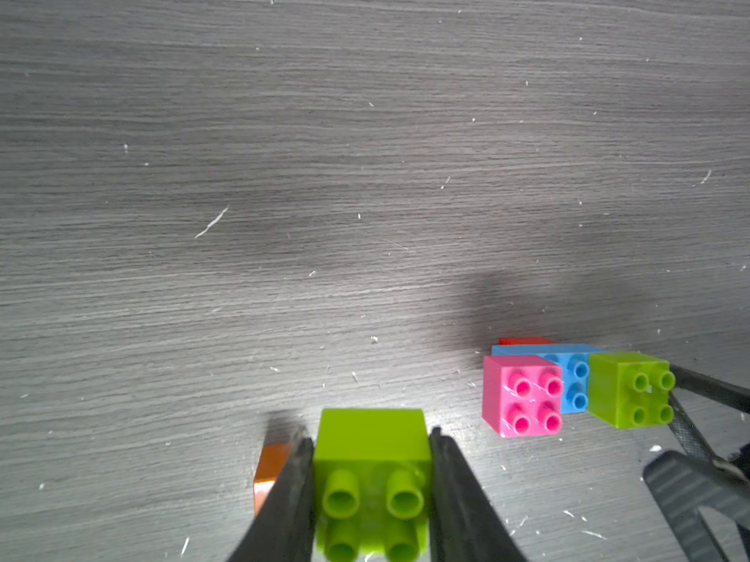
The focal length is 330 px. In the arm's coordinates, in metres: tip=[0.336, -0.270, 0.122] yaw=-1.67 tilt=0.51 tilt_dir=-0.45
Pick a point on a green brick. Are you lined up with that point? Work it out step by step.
Green brick: at (371, 452)
Where the gripper would land: (368, 458)
Gap right in the image ≈ -0.002 m
Gap up in the image ≈ 0.009 m
Image right, in the arm's axes = (cos(yaw), sin(yaw)) = (cos(-1.67), sin(-1.67)) = (-0.099, -0.995)
Image up, in the arm's axes = (-sin(yaw), cos(yaw)) = (0.995, -0.099)
Move = gap right × image right + gap up × image up = -0.002 × (-0.099, -0.995) + 0.009 × (0.995, -0.099) = (0.009, 0.001) m
Target = tip + move = (0.336, -0.270) + (0.009, 0.001) = (0.345, -0.269) m
Length of the move = √(0.009² + 0.001²) = 0.009 m
Lined up (within 0.02 m)? 0.009 < 0.02, so yes
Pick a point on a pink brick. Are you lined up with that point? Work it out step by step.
Pink brick: at (521, 379)
Where the gripper would land: (368, 458)
Gap right in the image ≈ 0.079 m
Gap up in the image ≈ 0.005 m
Image right, in the arm's axes = (cos(yaw), sin(yaw)) = (cos(-1.67), sin(-1.67)) = (-0.099, -0.995)
Image up, in the arm's axes = (-sin(yaw), cos(yaw)) = (0.995, -0.099)
Move = gap right × image right + gap up × image up = 0.079 × (-0.099, -0.995) + 0.005 × (0.995, -0.099) = (-0.003, -0.079) m
Target = tip + move = (0.336, -0.270) + (-0.003, -0.079) = (0.333, -0.349) m
Length of the move = √((-0.003)² + (-0.079)²) = 0.079 m
Lined up (within 0.02 m)? 0.079 ≥ 0.02, so no
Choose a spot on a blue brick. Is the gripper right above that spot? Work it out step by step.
Blue brick: at (570, 354)
Where the gripper would land: (368, 458)
Gap right in the image ≈ 0.121 m
Gap up in the image ≈ 0.009 m
Image right, in the arm's axes = (cos(yaw), sin(yaw)) = (cos(-1.67), sin(-1.67)) = (-0.099, -0.995)
Image up, in the arm's axes = (-sin(yaw), cos(yaw)) = (0.995, -0.099)
Move = gap right × image right + gap up × image up = 0.121 × (-0.099, -0.995) + 0.009 × (0.995, -0.099) = (-0.003, -0.121) m
Target = tip + move = (0.336, -0.270) + (-0.003, -0.121) = (0.333, -0.391) m
Length of the move = √((-0.003)² + (-0.121)²) = 0.121 m
Lined up (within 0.02 m)? 0.121 ≥ 0.02, so no
